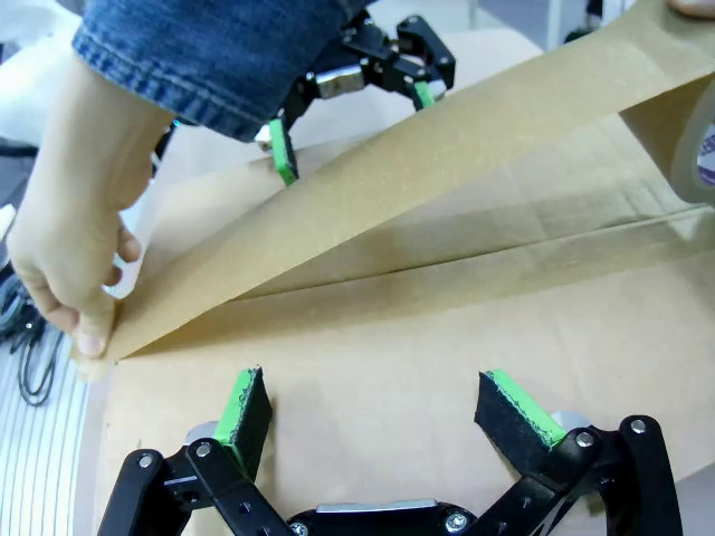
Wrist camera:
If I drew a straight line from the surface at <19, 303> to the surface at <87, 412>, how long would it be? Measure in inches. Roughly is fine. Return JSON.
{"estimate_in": 18}
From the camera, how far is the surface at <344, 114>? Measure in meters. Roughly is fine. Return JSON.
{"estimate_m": 0.50}
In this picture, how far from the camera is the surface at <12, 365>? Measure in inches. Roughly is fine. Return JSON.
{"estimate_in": 21}
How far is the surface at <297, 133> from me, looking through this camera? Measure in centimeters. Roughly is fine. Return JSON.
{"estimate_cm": 49}
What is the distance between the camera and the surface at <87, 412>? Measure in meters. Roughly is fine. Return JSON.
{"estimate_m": 0.28}
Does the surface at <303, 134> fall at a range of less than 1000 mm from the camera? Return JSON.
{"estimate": true}
